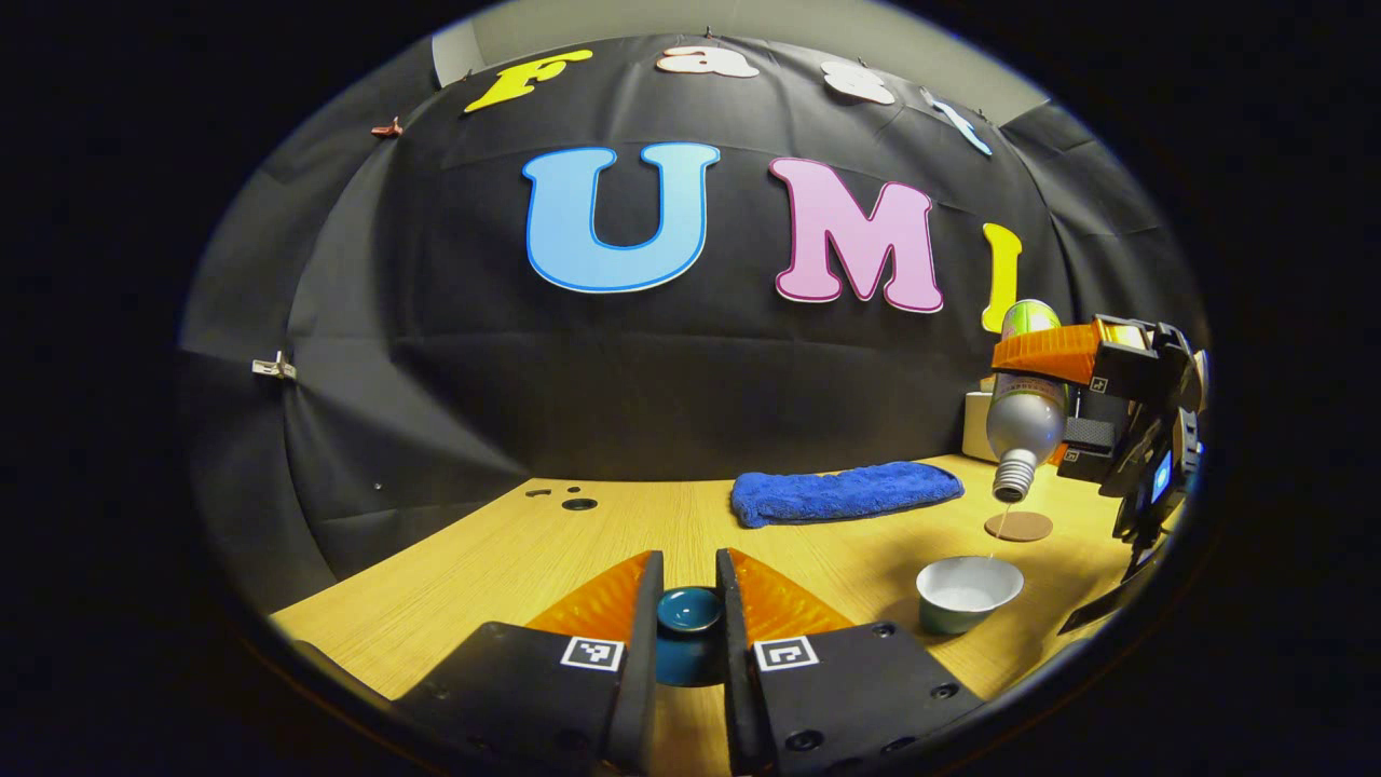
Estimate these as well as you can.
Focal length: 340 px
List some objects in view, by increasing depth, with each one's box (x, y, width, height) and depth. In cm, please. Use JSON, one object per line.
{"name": "blue towel", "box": [731, 461, 232, 68], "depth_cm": 44.4}
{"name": "blue letter", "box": [522, 142, 198, 150], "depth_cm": 46.6}
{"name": "pink letter", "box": [769, 158, 174, 155], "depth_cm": 48.8}

